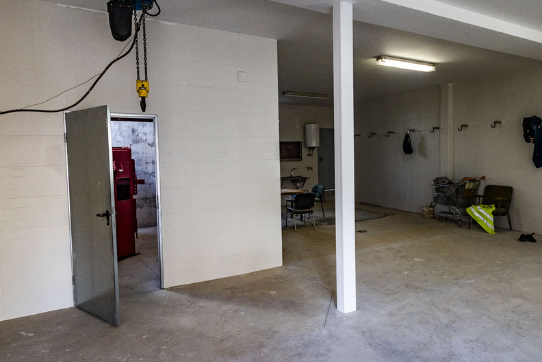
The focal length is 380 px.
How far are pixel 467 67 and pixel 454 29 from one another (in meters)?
2.75

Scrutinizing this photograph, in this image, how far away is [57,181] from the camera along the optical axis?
12.7 feet

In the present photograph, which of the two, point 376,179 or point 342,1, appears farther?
point 376,179

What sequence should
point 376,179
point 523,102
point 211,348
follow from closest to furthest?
point 211,348 < point 523,102 < point 376,179

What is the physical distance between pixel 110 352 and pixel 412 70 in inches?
239

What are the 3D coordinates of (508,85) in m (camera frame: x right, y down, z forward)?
(4.39, -1.76, 6.49)

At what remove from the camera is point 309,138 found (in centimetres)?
1111

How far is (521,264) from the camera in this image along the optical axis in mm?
4570

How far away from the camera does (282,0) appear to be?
10.6 ft

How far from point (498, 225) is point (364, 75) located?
3856 millimetres

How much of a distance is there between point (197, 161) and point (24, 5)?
213 centimetres

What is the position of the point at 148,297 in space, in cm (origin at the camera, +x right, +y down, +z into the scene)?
(-127, 122, 414)

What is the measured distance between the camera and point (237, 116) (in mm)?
4672

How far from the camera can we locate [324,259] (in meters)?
5.21

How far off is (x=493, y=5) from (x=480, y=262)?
10.3ft

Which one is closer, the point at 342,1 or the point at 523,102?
the point at 342,1

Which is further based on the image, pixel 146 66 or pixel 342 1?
pixel 146 66

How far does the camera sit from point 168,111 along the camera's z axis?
14.1 ft

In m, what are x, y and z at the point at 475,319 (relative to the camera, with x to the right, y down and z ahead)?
(1.81, 1.22, 3.18)

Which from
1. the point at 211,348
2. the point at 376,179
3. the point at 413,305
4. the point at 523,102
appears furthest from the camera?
the point at 376,179

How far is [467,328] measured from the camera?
303 cm

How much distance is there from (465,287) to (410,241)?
2.09m

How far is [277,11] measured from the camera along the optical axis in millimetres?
3829
